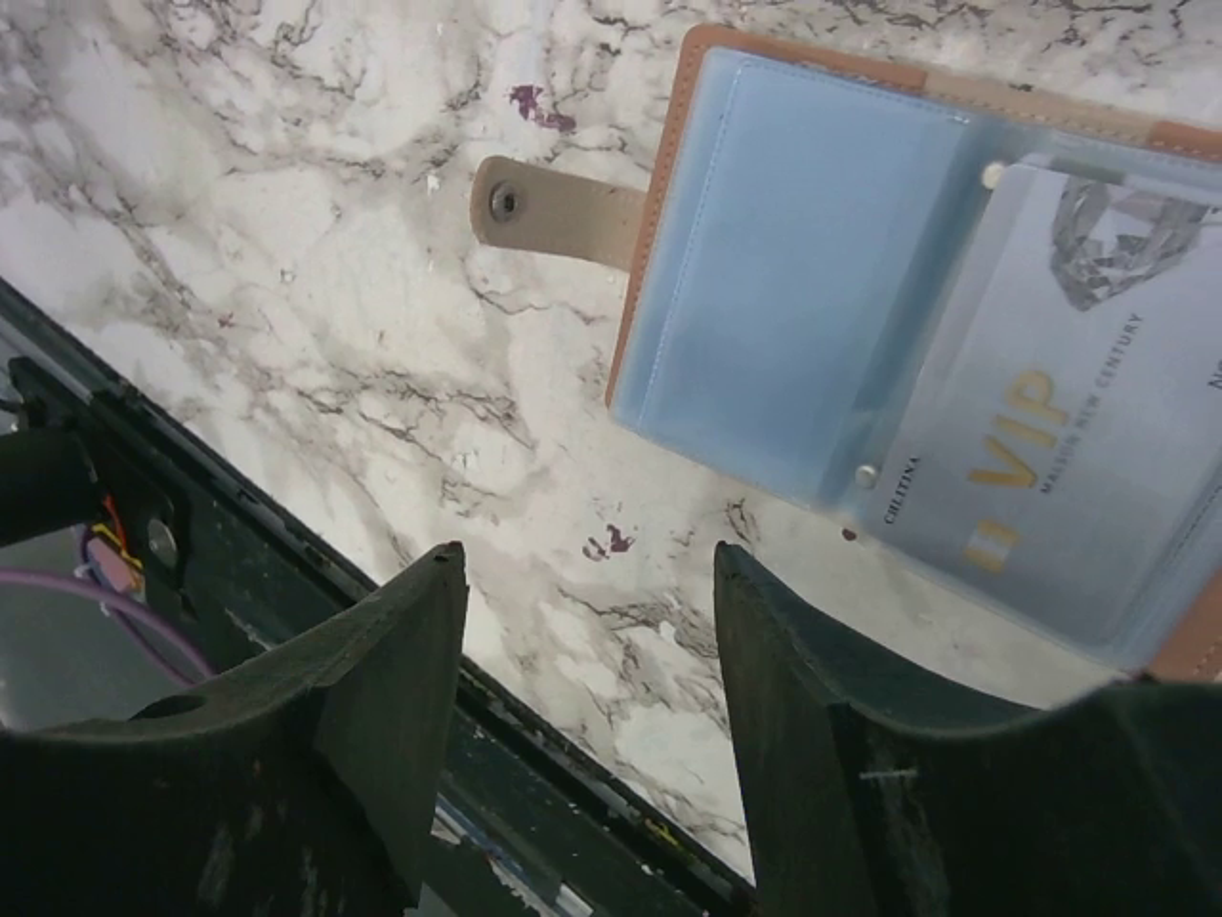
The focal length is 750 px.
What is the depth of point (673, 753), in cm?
25.8
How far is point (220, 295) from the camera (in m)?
0.337
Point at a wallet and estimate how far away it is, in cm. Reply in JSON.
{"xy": [923, 306], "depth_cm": 15.9}
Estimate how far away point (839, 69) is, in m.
0.163
